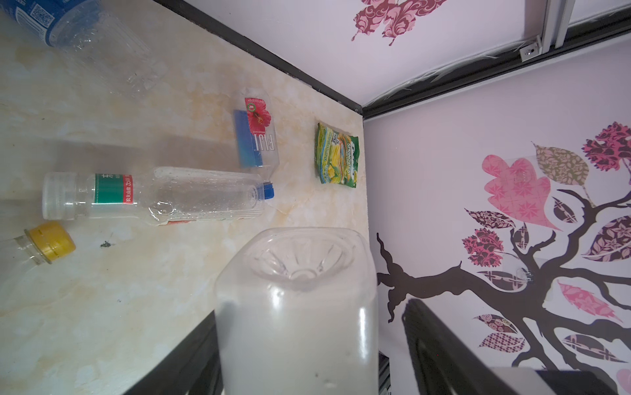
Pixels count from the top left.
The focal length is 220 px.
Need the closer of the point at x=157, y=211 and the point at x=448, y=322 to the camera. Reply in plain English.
Between the point at x=448, y=322 and the point at x=157, y=211, the nearer to the camera turns out to be the point at x=157, y=211.
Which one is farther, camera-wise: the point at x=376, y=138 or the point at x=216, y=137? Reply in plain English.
From the camera's viewpoint, the farther of the point at x=376, y=138 and the point at x=216, y=137 is the point at x=376, y=138.
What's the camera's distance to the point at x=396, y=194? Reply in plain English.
The z-distance from the camera to the point at x=396, y=194 is 68.0 centimetres.
